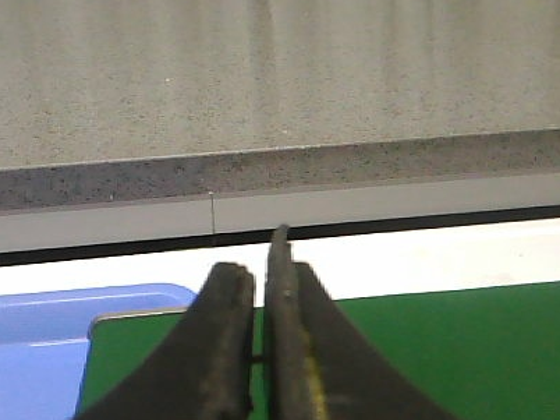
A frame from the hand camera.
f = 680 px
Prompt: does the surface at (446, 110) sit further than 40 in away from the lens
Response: no

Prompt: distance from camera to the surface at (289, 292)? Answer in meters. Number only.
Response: 0.105

